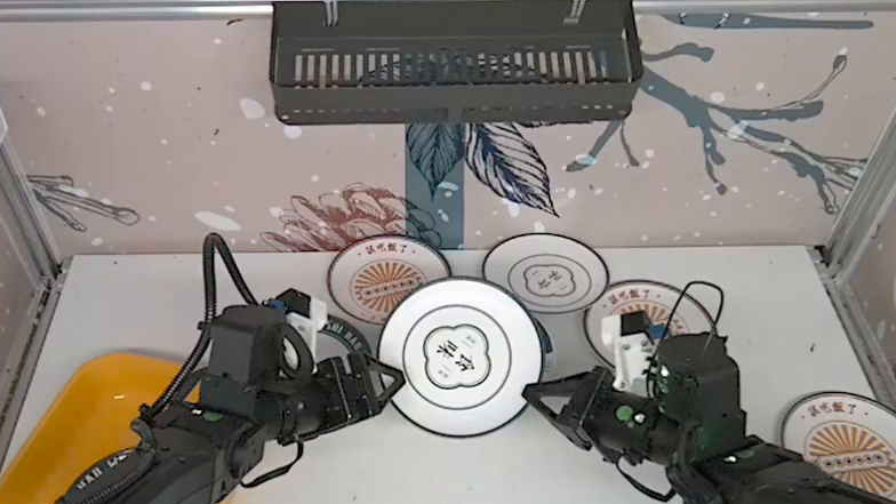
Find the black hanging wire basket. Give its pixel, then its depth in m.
(386, 69), 1.068 m
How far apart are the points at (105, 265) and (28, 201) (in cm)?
13.7
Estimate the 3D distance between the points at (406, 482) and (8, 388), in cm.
58.4
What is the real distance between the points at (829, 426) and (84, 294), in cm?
101.3
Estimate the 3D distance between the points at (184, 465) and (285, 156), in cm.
62.6
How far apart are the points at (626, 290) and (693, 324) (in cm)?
10.0
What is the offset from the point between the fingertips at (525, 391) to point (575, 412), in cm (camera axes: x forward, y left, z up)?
-10.2, -3.2, -1.2
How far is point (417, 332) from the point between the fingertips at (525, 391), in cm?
13.3
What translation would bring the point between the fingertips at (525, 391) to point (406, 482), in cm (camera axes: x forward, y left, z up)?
10.4, 12.4, -11.5
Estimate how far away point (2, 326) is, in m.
1.178
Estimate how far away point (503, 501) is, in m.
0.980
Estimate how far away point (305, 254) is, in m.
1.257
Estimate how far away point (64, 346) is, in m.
1.149
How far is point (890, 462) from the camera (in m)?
0.998
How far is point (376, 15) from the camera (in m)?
0.935
